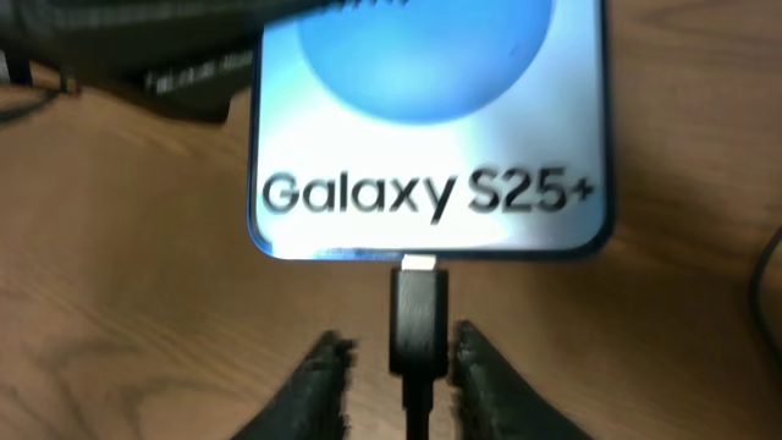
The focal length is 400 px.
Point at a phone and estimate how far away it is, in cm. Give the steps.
Location: (430, 138)
Opposite edges: (252, 130), (609, 130)
Size in pixels = 609 - 252 = 357 px
Actual size ~ 7.2 cm
Depth = focal length * actual size / size in pixels = 400 * 7.2 / 357 = 8.1 cm
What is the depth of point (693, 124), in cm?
31.7
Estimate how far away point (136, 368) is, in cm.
32.2
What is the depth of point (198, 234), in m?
0.37
